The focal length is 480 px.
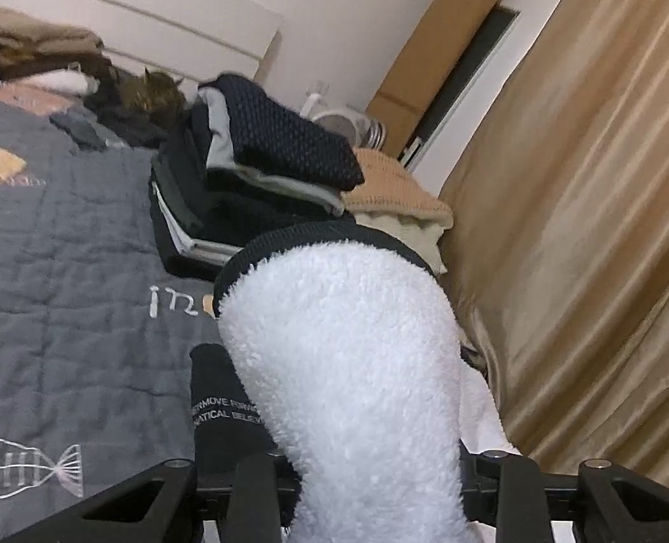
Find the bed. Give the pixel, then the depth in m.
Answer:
(27, 292), 0.451 m

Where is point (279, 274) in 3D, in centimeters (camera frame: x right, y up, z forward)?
(-1.2, -0.1, 10.6)

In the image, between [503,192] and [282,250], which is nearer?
[282,250]

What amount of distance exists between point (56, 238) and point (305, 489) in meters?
0.61

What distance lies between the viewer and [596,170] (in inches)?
41.67

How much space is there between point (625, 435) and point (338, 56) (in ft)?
5.38

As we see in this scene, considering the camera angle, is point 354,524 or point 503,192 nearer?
point 354,524

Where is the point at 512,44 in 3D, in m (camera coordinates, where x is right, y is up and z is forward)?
(0.596, 0.820, 1.464)

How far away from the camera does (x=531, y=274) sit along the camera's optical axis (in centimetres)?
117.9

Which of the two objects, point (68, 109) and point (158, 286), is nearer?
point (158, 286)

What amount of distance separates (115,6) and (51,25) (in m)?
0.27

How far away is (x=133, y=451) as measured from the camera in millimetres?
354

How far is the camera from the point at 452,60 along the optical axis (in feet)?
5.24

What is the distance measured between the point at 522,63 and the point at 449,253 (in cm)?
69.2

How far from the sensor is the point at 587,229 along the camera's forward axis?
105.4 cm

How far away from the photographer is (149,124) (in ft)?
3.78

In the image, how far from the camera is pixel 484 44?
1.56 m

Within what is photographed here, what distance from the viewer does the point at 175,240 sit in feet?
2.19
